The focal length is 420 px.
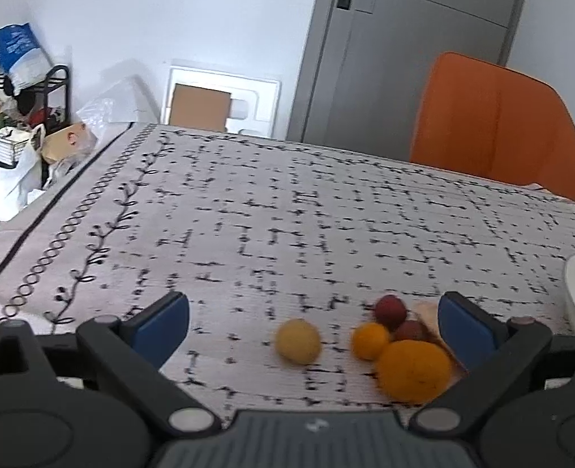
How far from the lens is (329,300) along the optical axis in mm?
294

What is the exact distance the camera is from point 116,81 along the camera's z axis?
5.413ft

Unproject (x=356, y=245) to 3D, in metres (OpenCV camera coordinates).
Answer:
(0.058, 0.010, 0.357)

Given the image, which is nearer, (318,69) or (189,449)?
(189,449)

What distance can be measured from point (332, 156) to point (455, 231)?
0.191 m

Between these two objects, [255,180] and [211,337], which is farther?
[255,180]

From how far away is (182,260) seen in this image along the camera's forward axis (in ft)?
0.981

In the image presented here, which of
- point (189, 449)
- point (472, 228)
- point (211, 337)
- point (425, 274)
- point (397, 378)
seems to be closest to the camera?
point (189, 449)

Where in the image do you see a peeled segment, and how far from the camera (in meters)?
(426, 310), 0.270 meters

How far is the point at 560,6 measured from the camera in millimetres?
1189

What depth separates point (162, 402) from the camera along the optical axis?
0.067 meters

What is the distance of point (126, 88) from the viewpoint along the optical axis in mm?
1514

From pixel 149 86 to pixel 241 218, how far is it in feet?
5.069

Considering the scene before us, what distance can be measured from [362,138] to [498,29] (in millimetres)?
804

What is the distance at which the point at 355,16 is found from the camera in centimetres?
151.5

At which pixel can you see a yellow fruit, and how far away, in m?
(299,341), 0.240 m

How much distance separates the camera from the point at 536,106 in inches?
31.75

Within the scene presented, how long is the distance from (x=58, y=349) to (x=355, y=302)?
0.772ft

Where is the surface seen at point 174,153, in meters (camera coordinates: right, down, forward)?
(-0.128, -0.088, 0.454)
